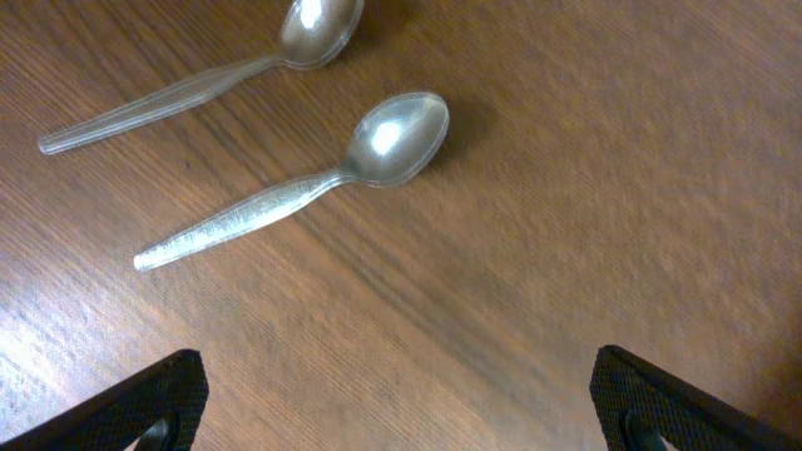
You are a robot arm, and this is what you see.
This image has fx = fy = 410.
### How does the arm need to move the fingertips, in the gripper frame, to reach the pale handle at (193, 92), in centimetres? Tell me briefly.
Should be 8.4 centimeters left, 4.9 centimeters up and 9.9 centimeters forward.

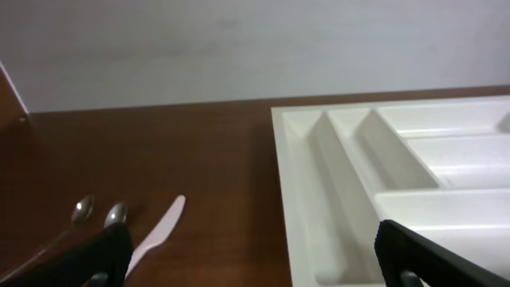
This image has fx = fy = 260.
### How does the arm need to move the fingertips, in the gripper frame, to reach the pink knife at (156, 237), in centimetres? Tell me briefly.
Should be 11.5 centimeters left, 15.7 centimeters down and 14.9 centimeters forward.

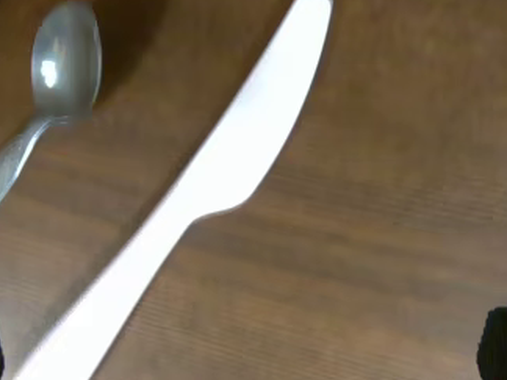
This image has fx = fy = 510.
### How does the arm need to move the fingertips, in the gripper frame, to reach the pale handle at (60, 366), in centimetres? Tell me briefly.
Should be 6.4 centimeters left, 7.2 centimeters down and 5.7 centimeters forward.

